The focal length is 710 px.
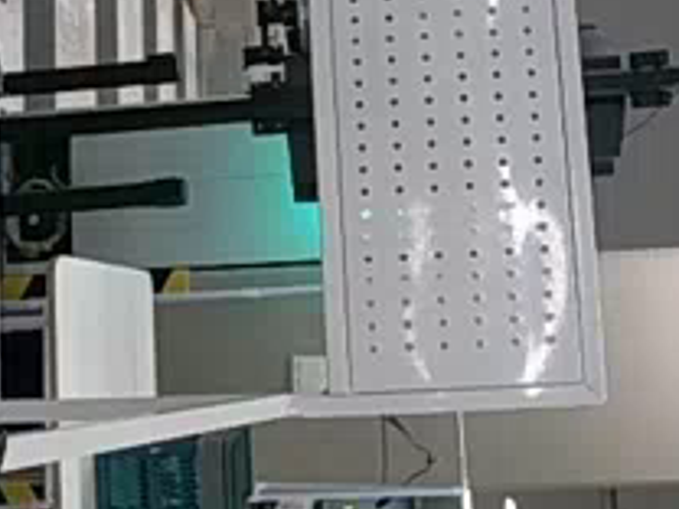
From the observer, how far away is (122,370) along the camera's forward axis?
4.802 feet

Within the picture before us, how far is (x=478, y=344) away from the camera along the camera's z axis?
50.4cm

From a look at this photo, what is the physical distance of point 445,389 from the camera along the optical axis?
49.6cm

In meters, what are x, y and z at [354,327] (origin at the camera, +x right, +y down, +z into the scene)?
(0.009, 0.052, 0.501)

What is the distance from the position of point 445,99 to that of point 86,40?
317.7cm

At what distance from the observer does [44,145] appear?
229.1 centimetres

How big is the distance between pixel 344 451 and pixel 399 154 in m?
1.69

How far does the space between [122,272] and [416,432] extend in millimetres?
972

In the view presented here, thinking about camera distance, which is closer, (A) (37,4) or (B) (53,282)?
(B) (53,282)

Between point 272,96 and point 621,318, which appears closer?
point 272,96

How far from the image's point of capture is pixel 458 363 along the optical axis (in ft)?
1.64

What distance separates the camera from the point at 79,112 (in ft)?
4.82

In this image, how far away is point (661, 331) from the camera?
7.052 ft

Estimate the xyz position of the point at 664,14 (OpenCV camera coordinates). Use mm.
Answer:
(1366, -1017, 3120)

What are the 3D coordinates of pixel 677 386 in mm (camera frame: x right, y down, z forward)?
(972, 384, 2134)

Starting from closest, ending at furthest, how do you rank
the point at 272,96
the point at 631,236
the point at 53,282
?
the point at 53,282 < the point at 272,96 < the point at 631,236

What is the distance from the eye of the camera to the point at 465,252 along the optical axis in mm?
511

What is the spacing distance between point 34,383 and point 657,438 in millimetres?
1777

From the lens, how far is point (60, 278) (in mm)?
1158

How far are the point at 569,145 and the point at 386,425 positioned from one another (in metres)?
1.62

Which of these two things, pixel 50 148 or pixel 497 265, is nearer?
pixel 497 265

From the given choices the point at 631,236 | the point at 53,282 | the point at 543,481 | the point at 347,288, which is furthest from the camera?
the point at 631,236

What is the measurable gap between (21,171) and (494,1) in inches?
83.33
